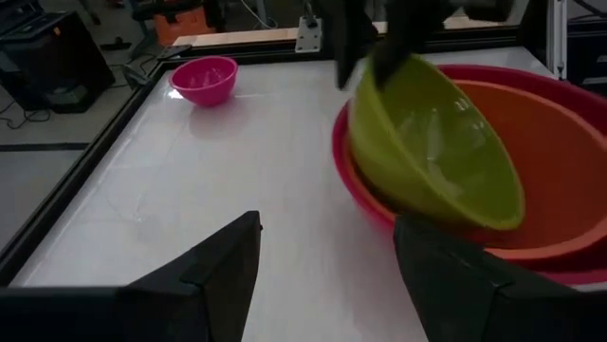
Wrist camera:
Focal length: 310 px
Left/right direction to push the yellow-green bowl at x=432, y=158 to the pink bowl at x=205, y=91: left.
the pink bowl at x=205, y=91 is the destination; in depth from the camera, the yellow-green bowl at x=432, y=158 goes farther
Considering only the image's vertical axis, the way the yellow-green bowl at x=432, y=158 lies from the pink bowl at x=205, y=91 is down.
